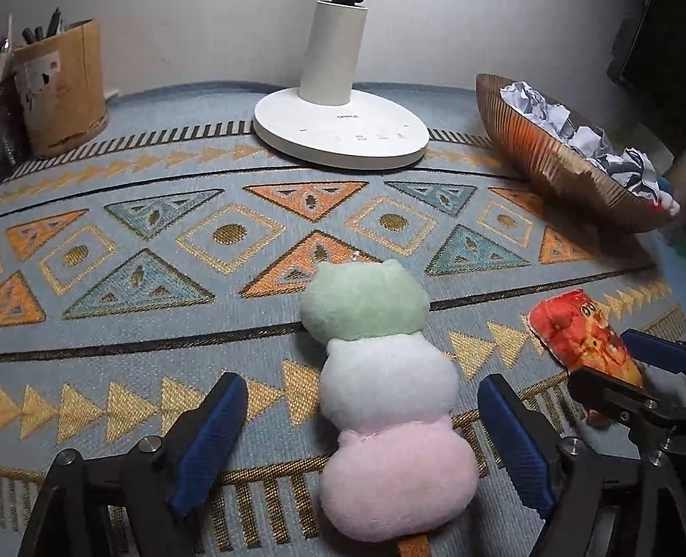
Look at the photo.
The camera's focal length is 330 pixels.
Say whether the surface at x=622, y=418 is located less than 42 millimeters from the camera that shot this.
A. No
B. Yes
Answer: A. No
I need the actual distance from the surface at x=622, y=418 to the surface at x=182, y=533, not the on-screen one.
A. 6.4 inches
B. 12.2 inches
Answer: A. 6.4 inches
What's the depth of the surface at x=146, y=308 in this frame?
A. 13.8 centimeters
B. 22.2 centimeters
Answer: A. 13.8 centimeters
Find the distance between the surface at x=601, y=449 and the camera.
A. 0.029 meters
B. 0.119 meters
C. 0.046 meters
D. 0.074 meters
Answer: B. 0.119 meters
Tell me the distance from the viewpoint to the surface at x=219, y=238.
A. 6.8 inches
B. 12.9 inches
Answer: A. 6.8 inches
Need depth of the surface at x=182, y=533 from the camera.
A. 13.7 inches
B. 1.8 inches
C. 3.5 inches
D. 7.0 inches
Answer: B. 1.8 inches
